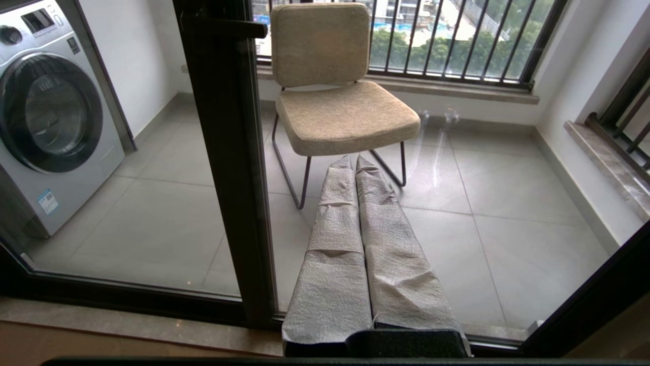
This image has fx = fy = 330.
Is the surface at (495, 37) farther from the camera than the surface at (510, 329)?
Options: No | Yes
Yes
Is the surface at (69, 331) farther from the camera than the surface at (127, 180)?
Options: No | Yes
No
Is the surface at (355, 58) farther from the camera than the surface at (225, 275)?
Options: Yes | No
Yes
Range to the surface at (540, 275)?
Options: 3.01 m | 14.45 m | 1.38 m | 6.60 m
1.38 m
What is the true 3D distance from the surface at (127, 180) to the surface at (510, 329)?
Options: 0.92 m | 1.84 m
1.84 m
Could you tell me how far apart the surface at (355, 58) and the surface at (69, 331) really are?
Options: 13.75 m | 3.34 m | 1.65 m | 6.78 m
1.65 m
